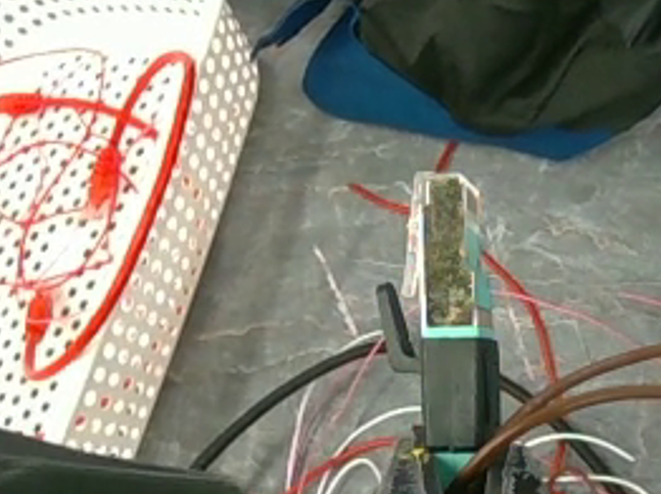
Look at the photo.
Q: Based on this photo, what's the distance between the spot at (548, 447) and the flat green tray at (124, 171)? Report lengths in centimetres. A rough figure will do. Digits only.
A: can't see any flat green tray
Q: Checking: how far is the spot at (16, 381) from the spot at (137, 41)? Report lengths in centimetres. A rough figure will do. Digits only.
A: 22
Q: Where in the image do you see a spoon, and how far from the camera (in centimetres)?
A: not in the image
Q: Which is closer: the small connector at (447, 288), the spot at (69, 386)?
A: small connector at (447, 288)
